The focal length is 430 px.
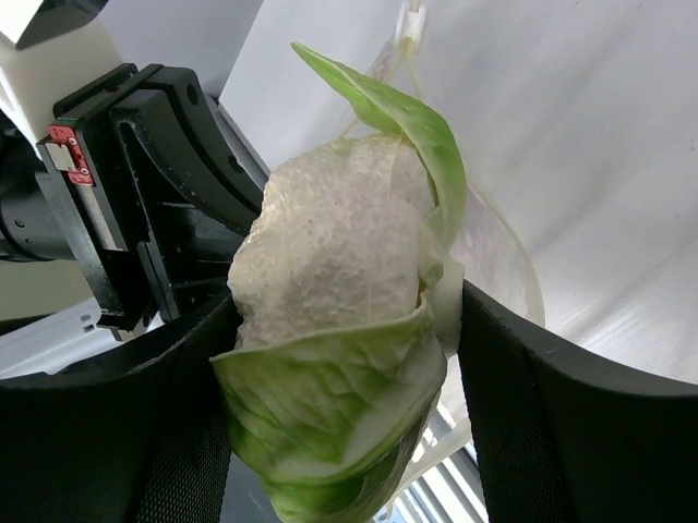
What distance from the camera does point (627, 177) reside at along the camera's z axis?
0.285 metres

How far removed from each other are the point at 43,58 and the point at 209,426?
12.7 centimetres

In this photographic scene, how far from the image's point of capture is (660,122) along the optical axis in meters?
0.273

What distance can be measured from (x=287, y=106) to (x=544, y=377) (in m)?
0.471

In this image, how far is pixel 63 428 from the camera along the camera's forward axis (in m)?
0.057

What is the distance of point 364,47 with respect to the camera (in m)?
0.422

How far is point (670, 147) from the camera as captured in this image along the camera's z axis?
27.0 cm

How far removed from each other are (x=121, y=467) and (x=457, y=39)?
1.264 feet

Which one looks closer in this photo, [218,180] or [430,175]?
[430,175]

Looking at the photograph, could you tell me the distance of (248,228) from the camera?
0.180m

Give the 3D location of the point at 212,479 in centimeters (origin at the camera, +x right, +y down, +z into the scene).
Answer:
(-3.4, 5.9, 10.5)

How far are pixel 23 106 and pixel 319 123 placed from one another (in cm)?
34.9

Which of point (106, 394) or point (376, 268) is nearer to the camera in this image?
point (106, 394)

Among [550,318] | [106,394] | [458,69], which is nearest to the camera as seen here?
[106,394]

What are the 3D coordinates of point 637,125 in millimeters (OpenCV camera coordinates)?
(194, -80, 281)

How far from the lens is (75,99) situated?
0.149 meters

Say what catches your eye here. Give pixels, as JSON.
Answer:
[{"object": "bag", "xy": [496, 256]}]

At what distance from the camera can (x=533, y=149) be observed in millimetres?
324
